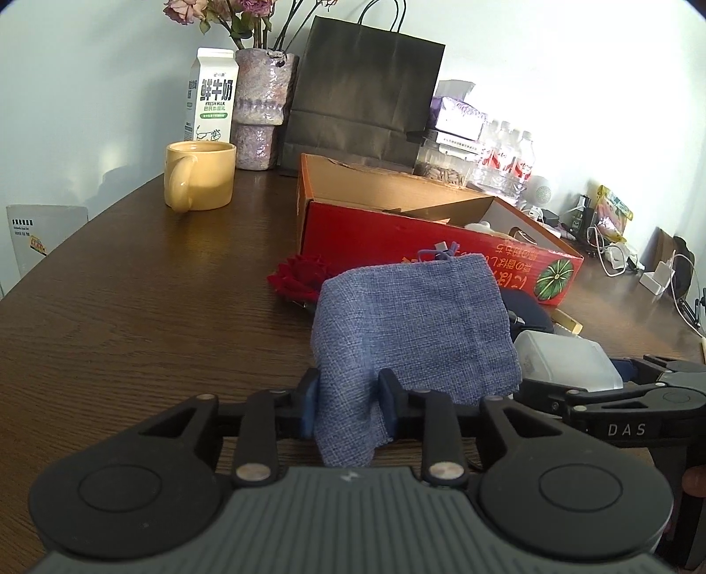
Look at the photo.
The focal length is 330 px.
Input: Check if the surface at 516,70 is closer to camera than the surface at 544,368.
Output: no
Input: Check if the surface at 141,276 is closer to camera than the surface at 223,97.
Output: yes
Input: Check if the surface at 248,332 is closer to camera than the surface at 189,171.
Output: yes
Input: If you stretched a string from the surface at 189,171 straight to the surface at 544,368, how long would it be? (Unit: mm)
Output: 376 mm
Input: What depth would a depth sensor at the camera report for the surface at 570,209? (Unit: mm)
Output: 791 mm
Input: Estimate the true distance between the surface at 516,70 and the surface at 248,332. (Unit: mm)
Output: 818 mm
